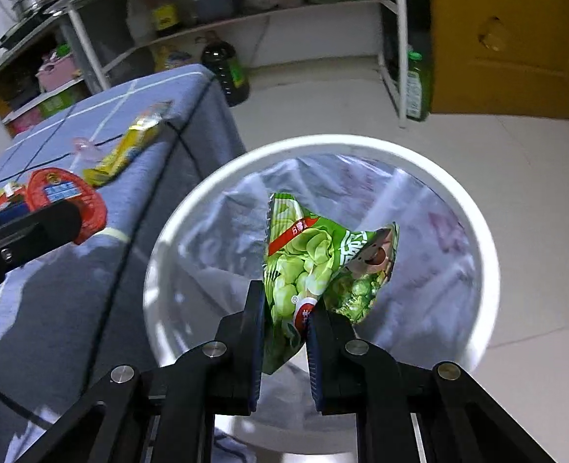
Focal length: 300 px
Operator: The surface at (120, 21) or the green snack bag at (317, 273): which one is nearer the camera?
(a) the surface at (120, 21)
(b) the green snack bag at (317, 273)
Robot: (b) the green snack bag at (317, 273)
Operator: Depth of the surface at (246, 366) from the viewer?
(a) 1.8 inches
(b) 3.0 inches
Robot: (b) 3.0 inches
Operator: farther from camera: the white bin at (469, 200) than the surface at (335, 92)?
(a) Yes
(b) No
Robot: (b) No
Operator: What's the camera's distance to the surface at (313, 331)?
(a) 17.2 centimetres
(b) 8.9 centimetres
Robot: (b) 8.9 centimetres
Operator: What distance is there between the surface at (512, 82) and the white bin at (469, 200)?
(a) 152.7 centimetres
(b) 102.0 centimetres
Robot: (b) 102.0 centimetres
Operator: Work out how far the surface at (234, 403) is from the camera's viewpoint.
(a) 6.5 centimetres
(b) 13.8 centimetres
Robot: (a) 6.5 centimetres
